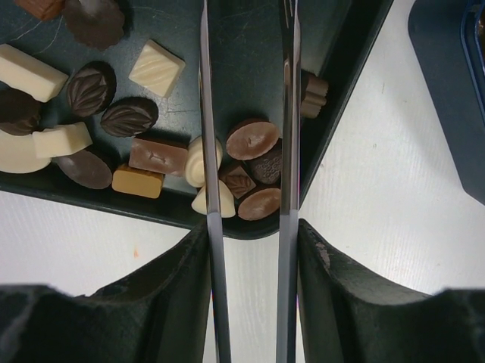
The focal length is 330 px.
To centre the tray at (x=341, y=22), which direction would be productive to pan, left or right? right
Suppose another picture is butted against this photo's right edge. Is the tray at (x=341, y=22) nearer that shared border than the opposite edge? yes
